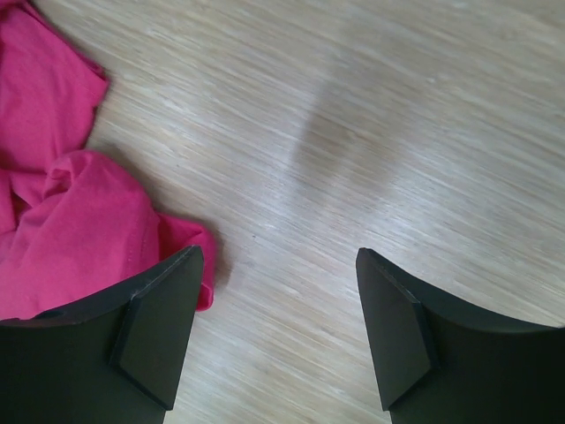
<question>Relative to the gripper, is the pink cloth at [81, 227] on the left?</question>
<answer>Yes</answer>
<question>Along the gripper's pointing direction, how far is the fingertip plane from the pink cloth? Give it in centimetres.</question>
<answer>About 6.3 cm</answer>
